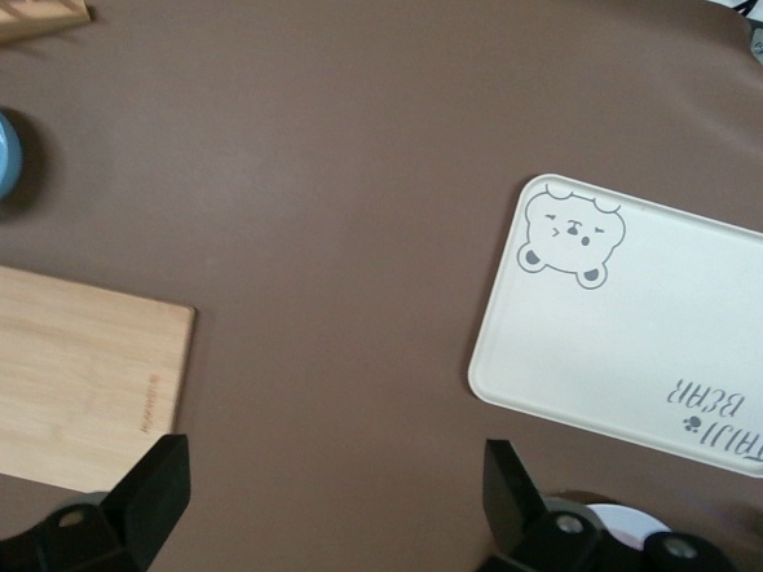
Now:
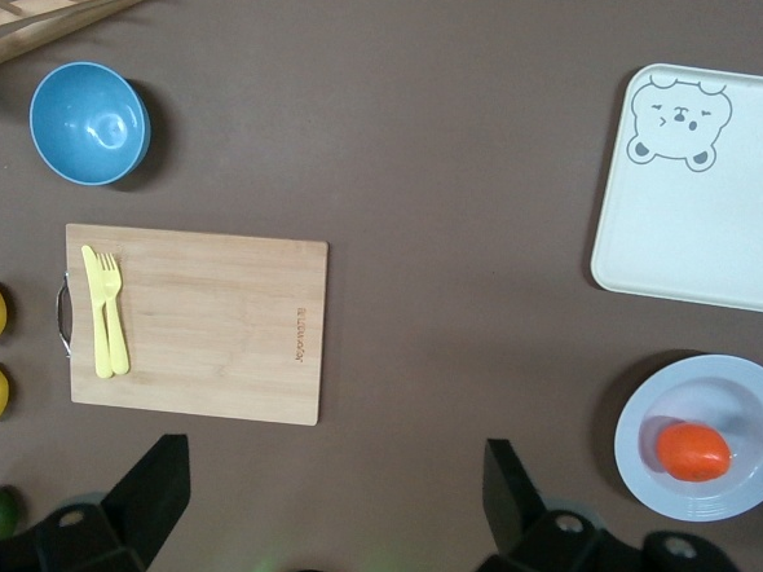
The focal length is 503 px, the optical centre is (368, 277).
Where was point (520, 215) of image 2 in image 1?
[400, 308]
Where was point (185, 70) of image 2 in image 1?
[73, 109]
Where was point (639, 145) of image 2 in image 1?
[530, 253]
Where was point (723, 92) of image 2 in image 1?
[617, 212]
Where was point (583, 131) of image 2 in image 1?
[474, 230]
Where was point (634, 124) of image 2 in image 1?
[526, 231]
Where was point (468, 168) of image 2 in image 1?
[352, 252]
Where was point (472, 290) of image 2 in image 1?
[342, 381]
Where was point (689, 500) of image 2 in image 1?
out of view
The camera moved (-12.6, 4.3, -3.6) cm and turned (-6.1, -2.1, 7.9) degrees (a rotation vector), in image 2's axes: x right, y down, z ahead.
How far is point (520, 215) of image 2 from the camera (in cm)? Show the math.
Same point in image 1: (400, 308)
Lens distortion: small
Without the rotation = (400, 308) rotated by (6.1, 2.1, -7.9) degrees = (419, 249)
Shift in x = 419 - 520 = -101 px
Pixels from centre = 419 - 368 = 51 px
Depth = (focal length × move right - pixels from centre × move ahead) / shift = (503 × (-12.6) - 51 × (-3.6)) / (-101) = (-6337.8 - (-183.6)) / (-101) = -6154.2 / (-101) = 60.9 cm
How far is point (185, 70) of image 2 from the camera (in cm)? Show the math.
Same point in image 1: (73, 109)
Lens distortion: small
Without the rotation = (73, 109) rotated by (6.1, 2.1, -7.9) degrees = (63, 94)
Shift in x = 63 - 185 = -122 px
Pixels from centre = 63 - 368 = -305 px
Depth = (focal length × move right - pixels from centre × move ahead) / shift = (503 × (-12.6) - (-305) × (-3.6)) / (-122) = (-6337.8 - 1098) / (-122) = -7435.8 / (-122) = 60.9 cm
